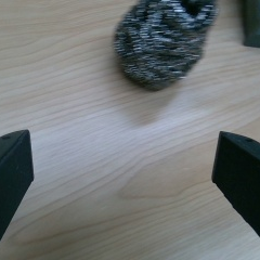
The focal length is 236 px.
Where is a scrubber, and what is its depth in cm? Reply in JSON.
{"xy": [164, 40], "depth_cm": 13.4}
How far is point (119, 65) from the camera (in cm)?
18.0
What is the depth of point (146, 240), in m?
0.123
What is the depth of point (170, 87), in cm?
17.5
